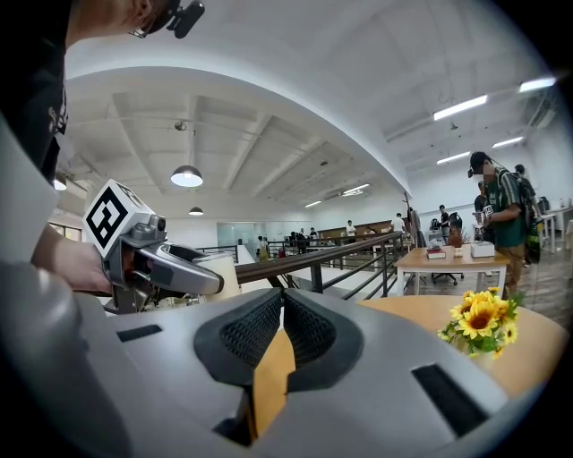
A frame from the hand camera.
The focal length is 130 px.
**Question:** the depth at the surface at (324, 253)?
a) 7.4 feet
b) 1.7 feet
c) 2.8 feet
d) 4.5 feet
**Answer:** c)

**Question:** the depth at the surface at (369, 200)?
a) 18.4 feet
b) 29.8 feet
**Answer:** a)

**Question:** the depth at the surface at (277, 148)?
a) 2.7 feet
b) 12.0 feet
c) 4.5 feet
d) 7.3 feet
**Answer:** b)

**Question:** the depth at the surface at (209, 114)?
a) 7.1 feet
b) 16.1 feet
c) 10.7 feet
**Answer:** a)

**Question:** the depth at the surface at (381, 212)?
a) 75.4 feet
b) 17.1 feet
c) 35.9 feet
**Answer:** b)

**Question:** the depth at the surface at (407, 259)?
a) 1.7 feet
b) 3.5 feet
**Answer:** b)

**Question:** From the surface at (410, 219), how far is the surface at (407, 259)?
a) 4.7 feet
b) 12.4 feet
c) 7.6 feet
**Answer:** a)

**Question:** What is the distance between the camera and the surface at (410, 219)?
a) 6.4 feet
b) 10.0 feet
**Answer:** a)

